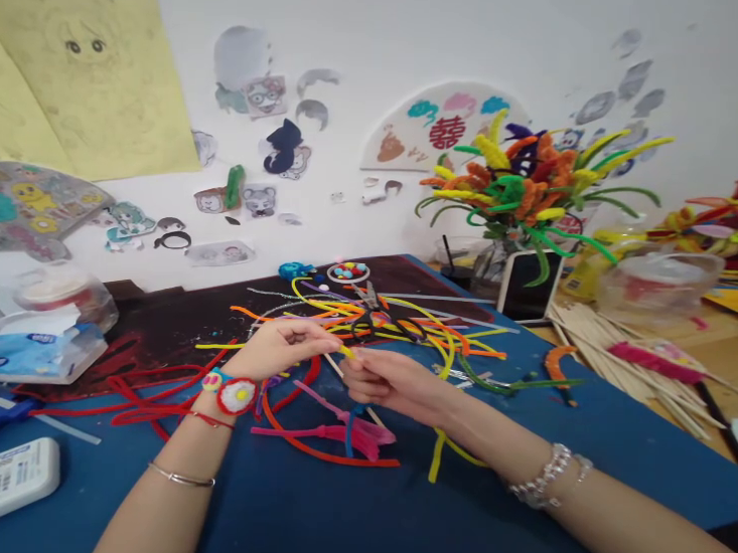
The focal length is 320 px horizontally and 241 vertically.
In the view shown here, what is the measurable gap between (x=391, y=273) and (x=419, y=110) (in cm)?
38.3

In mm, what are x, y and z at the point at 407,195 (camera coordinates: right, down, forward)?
(66, -219, 697)

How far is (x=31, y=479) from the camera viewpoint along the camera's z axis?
22.3 centimetres

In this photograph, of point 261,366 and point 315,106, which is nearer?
point 261,366

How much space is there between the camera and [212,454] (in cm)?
23.7

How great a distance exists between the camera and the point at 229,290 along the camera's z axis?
0.615m

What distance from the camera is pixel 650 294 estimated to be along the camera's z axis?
62.9cm

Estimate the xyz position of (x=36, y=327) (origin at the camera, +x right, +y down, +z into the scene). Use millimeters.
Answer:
(-457, 96, 332)

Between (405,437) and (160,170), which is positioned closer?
(405,437)

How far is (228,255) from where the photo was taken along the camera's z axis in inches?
24.04

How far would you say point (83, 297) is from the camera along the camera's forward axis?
38.4 centimetres

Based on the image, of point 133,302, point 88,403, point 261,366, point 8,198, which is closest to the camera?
point 261,366

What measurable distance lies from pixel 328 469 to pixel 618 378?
1.401 ft

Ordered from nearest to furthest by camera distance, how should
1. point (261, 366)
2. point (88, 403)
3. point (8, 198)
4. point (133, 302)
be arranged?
point (261, 366), point (88, 403), point (8, 198), point (133, 302)

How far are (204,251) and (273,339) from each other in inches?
15.63

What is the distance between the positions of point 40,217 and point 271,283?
43.7cm

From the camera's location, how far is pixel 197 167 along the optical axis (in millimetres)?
480

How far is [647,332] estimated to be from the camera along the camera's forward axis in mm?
677

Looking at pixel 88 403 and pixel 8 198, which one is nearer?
pixel 88 403

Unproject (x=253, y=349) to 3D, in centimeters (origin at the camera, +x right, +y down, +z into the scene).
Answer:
(-11.3, 9.6, 29.4)

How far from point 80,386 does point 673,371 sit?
0.792 m

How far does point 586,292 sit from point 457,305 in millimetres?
276

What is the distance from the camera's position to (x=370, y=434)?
33.9 cm
